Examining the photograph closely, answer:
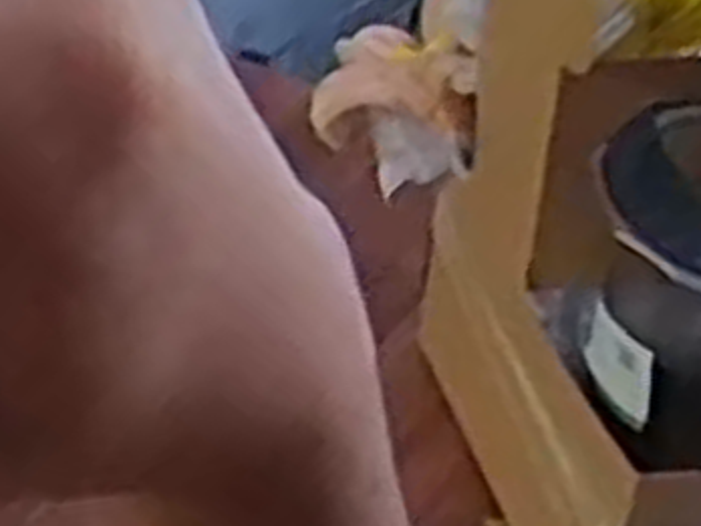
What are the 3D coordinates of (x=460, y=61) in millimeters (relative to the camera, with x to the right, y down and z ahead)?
(36, -67, 538)

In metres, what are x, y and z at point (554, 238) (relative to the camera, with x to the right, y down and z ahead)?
(0.065, -0.008, 0.518)

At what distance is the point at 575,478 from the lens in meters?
0.501

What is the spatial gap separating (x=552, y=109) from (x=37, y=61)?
0.379m

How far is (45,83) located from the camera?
0.409 ft

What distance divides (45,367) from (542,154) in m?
0.361

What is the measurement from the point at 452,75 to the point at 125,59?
416 millimetres

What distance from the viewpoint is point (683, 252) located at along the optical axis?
45.4 centimetres

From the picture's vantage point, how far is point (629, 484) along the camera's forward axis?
1.542ft

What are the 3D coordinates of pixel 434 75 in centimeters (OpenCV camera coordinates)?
(2.8, -6.3, 54.2)

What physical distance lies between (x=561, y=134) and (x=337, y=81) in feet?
0.384

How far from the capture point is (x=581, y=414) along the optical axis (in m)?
0.492

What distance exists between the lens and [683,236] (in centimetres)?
45.7

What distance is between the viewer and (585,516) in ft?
1.630

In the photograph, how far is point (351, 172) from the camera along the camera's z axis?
0.695 metres

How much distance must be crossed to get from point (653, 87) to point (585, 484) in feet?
0.405

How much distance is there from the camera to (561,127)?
49.3 centimetres

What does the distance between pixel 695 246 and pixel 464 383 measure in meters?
0.151
